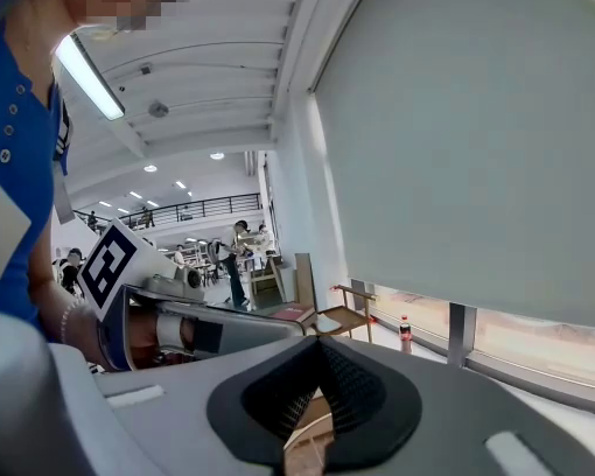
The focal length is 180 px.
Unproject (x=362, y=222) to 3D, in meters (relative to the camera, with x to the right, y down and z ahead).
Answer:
(0.421, -0.106, 1.102)

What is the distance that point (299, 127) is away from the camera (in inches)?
59.68

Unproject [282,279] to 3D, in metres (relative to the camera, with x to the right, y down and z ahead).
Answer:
(-0.217, 0.599, 2.527)

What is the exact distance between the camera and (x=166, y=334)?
112mm

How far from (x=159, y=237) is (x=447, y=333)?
697.7cm

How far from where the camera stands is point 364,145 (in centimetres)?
94.2

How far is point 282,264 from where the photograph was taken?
10.061 ft

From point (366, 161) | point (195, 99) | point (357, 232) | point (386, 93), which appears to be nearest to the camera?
point (386, 93)

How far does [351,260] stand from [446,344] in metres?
0.843

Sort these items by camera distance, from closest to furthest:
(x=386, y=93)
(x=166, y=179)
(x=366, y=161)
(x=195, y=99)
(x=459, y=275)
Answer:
(x=459, y=275) → (x=386, y=93) → (x=366, y=161) → (x=195, y=99) → (x=166, y=179)

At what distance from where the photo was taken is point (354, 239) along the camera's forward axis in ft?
4.030

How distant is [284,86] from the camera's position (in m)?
1.570

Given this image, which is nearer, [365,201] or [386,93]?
[386,93]

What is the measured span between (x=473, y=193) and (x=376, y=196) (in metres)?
0.541

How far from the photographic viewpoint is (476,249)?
1.383 feet

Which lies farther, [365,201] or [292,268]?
[292,268]

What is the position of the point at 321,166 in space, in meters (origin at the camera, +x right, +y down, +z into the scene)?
(0.203, -0.641, 1.504)

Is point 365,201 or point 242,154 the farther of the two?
point 242,154

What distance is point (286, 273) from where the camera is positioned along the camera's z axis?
8.323 feet

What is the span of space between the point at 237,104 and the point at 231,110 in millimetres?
141

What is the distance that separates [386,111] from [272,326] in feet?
3.394

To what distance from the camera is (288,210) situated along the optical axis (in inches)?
88.25

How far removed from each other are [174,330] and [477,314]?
100.1cm
